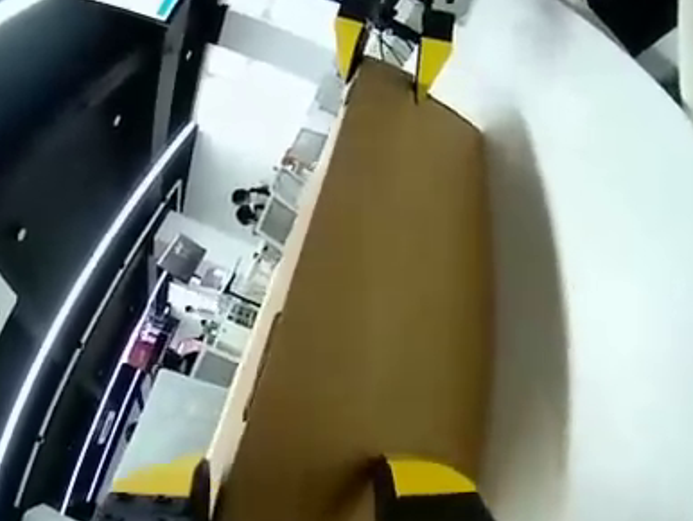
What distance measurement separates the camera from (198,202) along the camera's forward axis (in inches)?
221.49

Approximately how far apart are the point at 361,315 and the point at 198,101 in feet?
19.177

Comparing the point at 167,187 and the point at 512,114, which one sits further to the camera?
the point at 167,187

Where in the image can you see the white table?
(652, 326)

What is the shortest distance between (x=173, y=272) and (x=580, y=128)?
11.949ft

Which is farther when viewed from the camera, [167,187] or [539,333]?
[167,187]

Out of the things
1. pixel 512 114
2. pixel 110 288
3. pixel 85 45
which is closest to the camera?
pixel 512 114

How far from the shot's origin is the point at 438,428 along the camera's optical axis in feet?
0.440

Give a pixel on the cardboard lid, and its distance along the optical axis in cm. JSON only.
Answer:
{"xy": [374, 291], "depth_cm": 14.8}

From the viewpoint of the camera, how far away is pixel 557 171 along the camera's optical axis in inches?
7.43

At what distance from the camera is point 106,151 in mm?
3245

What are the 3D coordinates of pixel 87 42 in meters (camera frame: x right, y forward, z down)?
(-1.959, 2.137, -1.847)

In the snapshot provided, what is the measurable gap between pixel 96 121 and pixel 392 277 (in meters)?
3.763

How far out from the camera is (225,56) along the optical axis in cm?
466.7

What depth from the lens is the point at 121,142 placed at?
347.1 centimetres

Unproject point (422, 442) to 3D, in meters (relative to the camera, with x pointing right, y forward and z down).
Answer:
(0.031, 0.128, 0.066)

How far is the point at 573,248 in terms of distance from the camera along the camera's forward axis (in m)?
0.159

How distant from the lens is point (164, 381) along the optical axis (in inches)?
43.40

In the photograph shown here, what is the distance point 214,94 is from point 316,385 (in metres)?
5.765
